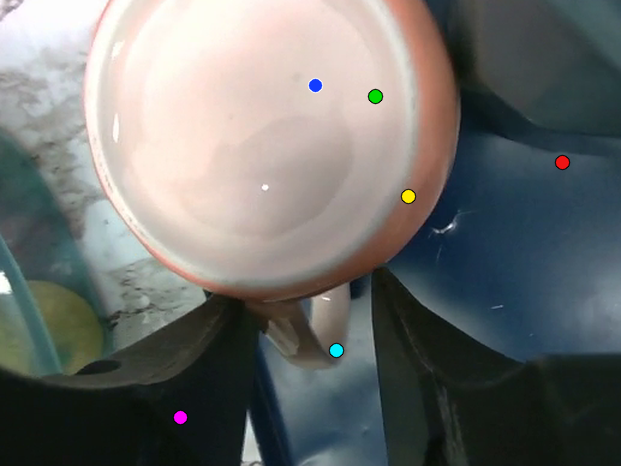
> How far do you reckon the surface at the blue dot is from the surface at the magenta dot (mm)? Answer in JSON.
{"answer_mm": 61}
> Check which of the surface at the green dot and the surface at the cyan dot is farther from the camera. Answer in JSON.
{"answer": "surface at the cyan dot"}
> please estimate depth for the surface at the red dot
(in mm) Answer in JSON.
{"answer_mm": 158}
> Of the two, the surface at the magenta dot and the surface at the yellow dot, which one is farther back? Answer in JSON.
{"answer": "surface at the yellow dot"}
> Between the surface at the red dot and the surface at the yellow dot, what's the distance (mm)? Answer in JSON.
{"answer_mm": 95}
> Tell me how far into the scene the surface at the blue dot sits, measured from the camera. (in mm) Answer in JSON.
{"answer_mm": 88}
